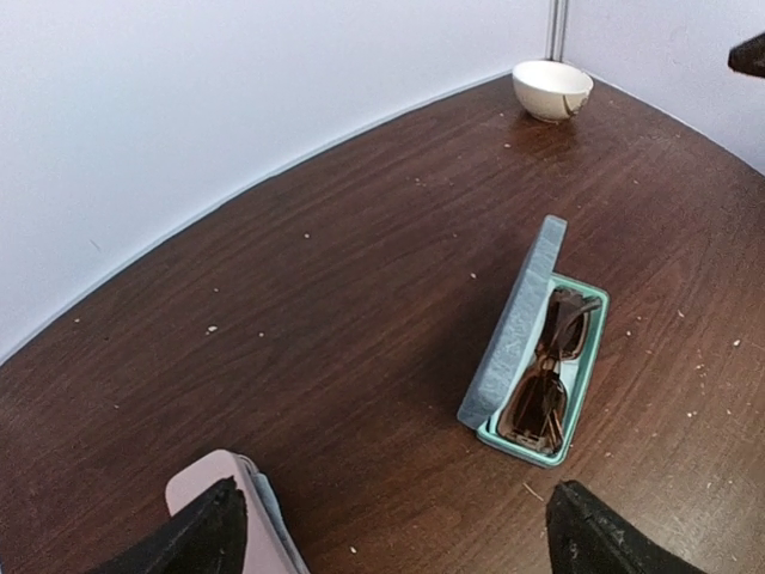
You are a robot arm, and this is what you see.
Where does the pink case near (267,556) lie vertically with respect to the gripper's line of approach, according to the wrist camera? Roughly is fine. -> 6 inches down
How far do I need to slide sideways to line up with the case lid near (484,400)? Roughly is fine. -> 2 inches right
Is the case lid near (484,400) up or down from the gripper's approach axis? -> down
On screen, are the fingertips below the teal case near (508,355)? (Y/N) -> Y
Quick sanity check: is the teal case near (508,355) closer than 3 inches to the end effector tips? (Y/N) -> N
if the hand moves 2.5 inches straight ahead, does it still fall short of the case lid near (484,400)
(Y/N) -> Y
